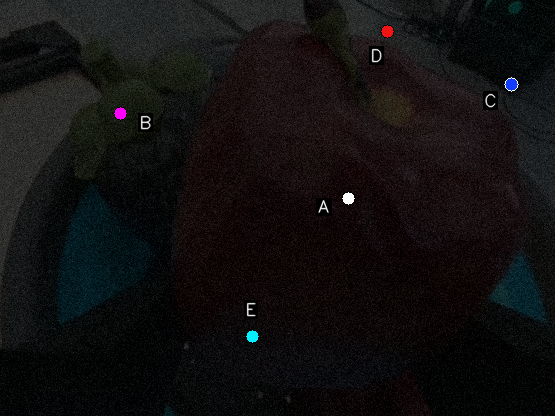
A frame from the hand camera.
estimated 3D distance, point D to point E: 269 cm.
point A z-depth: 6 cm.
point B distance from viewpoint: 11 cm.
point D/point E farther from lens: Point D.
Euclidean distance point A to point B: 8 cm.
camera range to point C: 229 cm.
